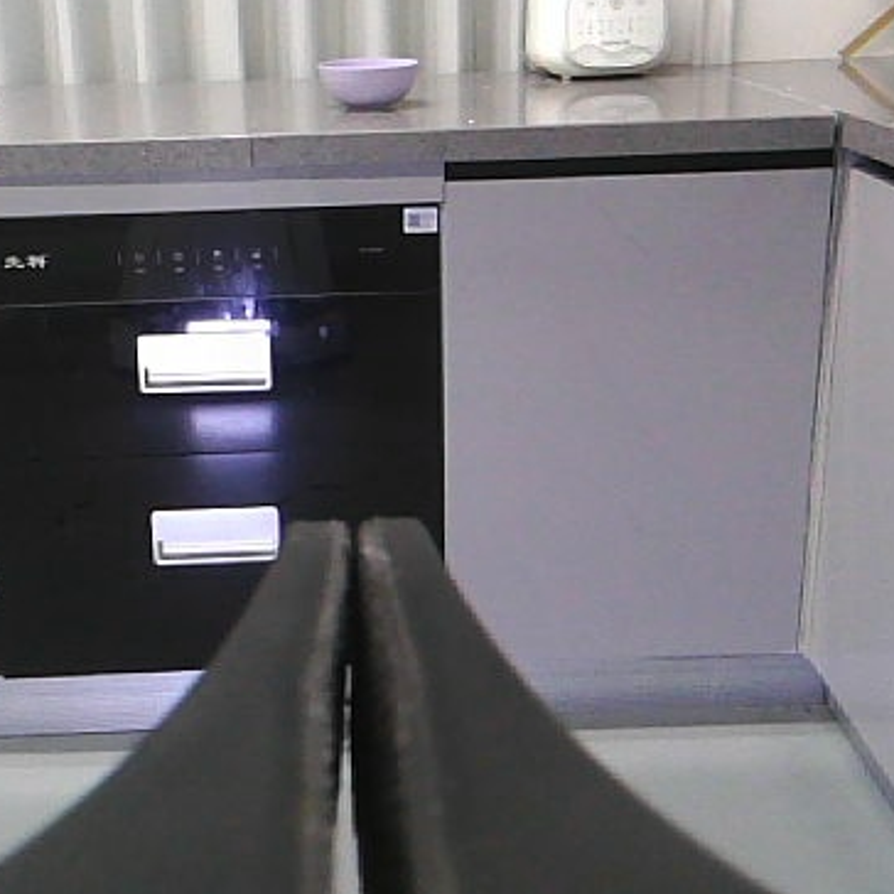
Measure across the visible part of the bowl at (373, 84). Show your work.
Physical span ≈ 11.7 cm
Edge pixels: (322, 84), (413, 84)
Span in the image = 413 − 322 = 91 px
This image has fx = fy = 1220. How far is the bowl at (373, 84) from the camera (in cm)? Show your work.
Depth = focal length × physical span ÷ span in the image = 1220 × 11.7 ÷ 91 = 156.9 cm
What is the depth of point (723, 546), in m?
1.592
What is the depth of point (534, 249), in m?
1.467
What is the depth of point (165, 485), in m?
1.559
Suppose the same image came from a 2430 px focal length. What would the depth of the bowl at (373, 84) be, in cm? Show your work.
Depth = focal length × physical span ÷ span in the image = 2430 × 11.7 ÷ 91 = 312.4 cm
